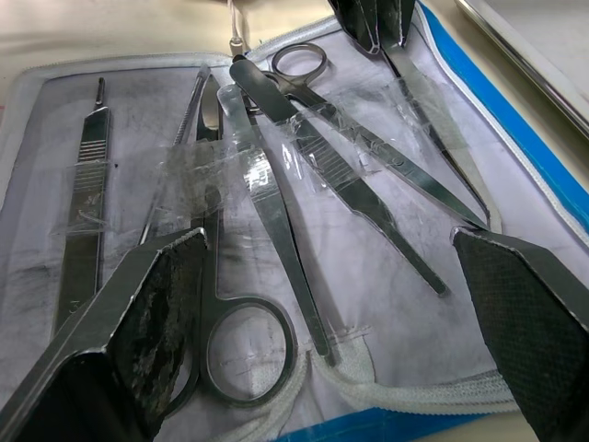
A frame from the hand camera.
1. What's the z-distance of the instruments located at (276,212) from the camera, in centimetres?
Around 12 centimetres.
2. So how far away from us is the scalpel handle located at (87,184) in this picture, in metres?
Around 0.12 metres.
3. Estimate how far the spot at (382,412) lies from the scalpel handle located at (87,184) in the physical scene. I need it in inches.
Around 4 inches.
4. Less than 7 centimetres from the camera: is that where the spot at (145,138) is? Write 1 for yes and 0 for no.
0
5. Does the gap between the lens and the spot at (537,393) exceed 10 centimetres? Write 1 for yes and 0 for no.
0
